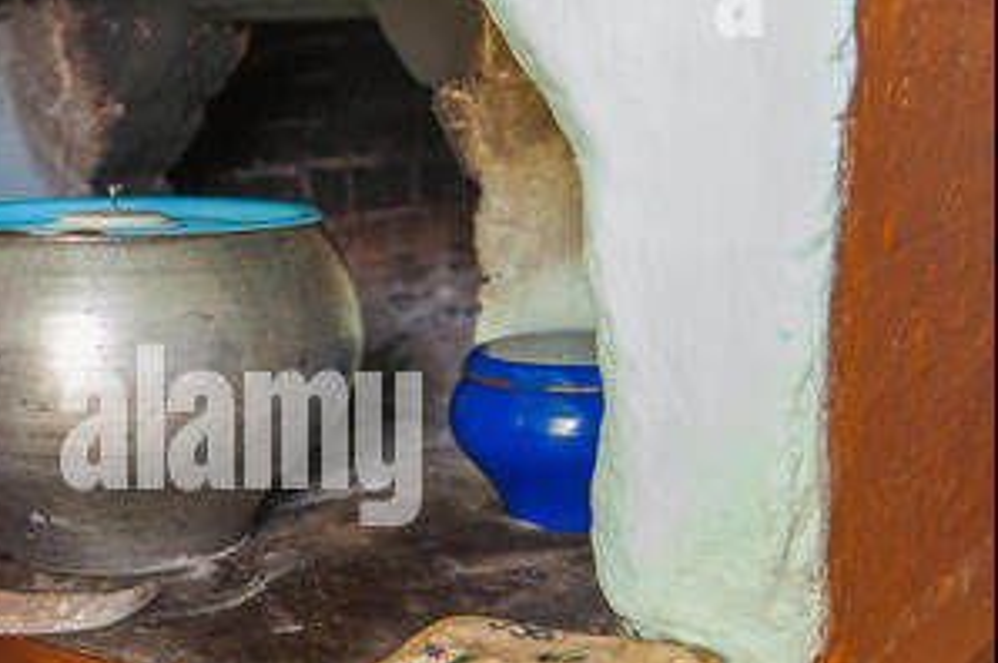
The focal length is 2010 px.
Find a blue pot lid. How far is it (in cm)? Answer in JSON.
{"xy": [118, 215], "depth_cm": 132.5}
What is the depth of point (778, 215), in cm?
110.7
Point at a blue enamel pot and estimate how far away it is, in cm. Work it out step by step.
Pixel: (534, 423)
Edges: (520, 336), (550, 527)
Apparent size = √((550 - 520)² + (527 - 336)²) = 193 px
True size ≈ 13.3 cm
Depth = focal length × true size / apparent size = 2010 × 13.3 / 193 = 138.5 cm
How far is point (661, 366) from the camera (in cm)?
116.3
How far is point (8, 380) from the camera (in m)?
1.27
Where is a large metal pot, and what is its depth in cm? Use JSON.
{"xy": [85, 336], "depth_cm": 125.2}
